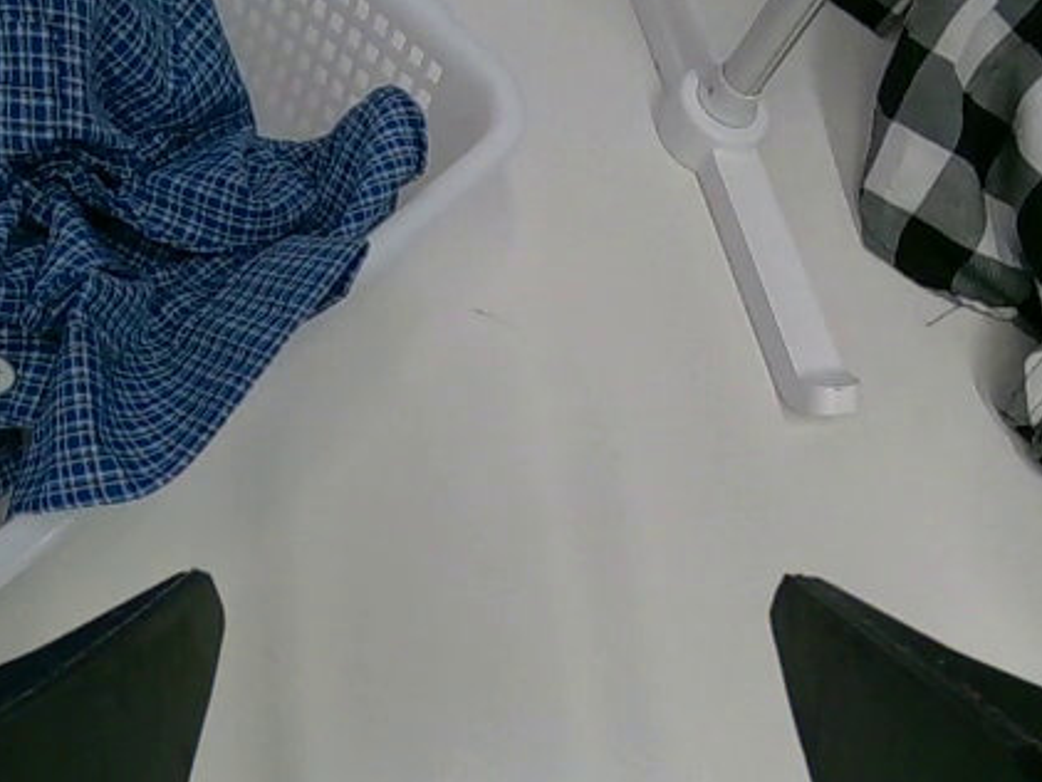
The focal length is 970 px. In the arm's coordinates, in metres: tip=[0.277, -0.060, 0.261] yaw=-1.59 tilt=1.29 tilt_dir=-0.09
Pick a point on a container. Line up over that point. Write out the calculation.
Container: at (444, 82)
Spot straight below the gripper: (340, 778)
Error right in the image ≈ 0.011 m
Error up in the image ≈ 0.266 m
Image right, in the arm's axes = (cos(yaw), sin(yaw)) = (cos(-1.59), sin(-1.59)) = (-0.019, -1.000)
Image up, in the arm's axes = (-sin(yaw), cos(yaw)) = (1.000, -0.019)
Move = error right × image right + error up × image up = 0.011 × (-0.019, -1.000) + 0.266 × (1.000, -0.019) = (0.266, -0.016) m
Goal = tip + move = (0.277, -0.060) + (0.266, -0.016) = (0.543, -0.076) m
Length of the move = √(0.266² + (-0.016)²) = 0.266 m
Lined up before the move (within 0.02 m)? 0.266 ≥ 0.02, so no
